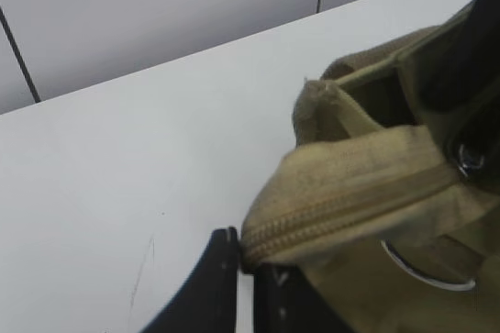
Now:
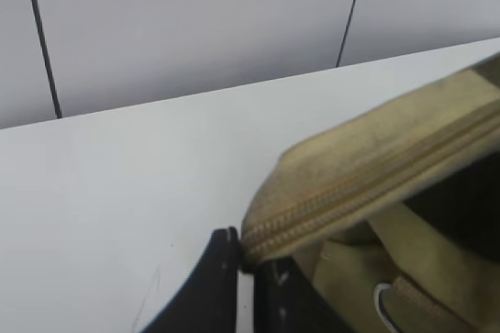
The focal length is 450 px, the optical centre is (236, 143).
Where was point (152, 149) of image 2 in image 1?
[134, 121]
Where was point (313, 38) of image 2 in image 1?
out of view
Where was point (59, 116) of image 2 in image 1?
[36, 98]
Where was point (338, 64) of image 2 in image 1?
[318, 11]
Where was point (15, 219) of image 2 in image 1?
[2, 208]
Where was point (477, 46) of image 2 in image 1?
out of view
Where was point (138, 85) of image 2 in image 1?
[112, 58]
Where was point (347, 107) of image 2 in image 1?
[330, 54]
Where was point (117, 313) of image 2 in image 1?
[116, 286]
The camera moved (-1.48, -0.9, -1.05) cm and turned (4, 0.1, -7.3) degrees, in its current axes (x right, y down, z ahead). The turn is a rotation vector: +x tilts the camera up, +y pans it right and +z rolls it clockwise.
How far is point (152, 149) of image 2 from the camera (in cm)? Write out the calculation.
Same point in image 1: (134, 121)
Lens distortion: small
Without the rotation = (134, 121) rotated by (-4, -0.1, 7.3) degrees = (135, 140)
Parallax in x = 135 − 152 = -17 px
Pixels from centre = 135 − 236 = -101 px
Depth = (focal length × move right − pixels from centre × move ahead) ÷ parallax = (450 × (-1.48) − (-101) × (-1.05)) ÷ (-17) = (-666 − 106.05) ÷ (-17) = -772.05 ÷ (-17) = 45.4 cm
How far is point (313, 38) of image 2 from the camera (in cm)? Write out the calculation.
Same point in image 1: out of view, so can't triangulate
Depth ≈ 58.2 cm
